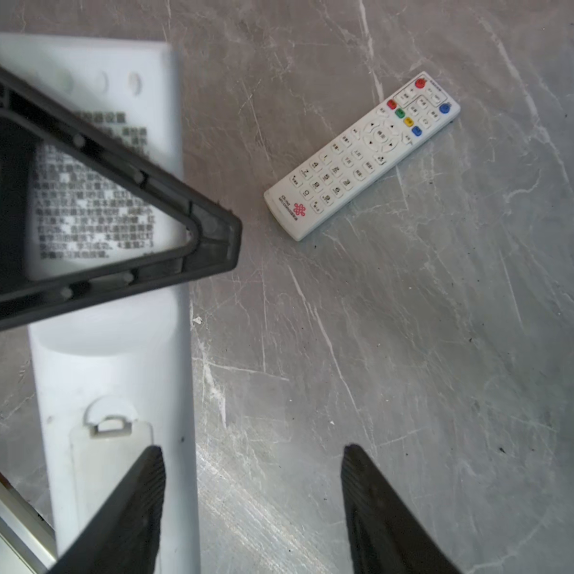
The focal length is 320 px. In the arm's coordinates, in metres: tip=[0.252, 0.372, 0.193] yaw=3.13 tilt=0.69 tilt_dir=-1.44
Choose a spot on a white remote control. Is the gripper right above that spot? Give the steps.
White remote control: at (392, 130)
Spot straight below the gripper: (281, 391)
Gap right in the image ≈ 0.100 m
Gap up in the image ≈ 0.204 m
Image right, in the arm's axes = (cos(yaw), sin(yaw)) = (cos(3.13), sin(3.13)) = (-1.000, 0.012)
Image up, in the arm's axes = (-sin(yaw), cos(yaw)) = (-0.012, -1.000)
Move = gap right · image right + gap up · image up = 0.100 · (-1.000, 0.012) + 0.204 · (-0.012, -1.000) = (-0.102, -0.203) m
Goal = tip + move = (0.252, 0.372) + (-0.102, -0.203) = (0.150, 0.169) m
Length of the move = √((-0.102)² + (-0.203)²) = 0.227 m
Lined up (within 0.02 m)? 0.227 ≥ 0.02, so no
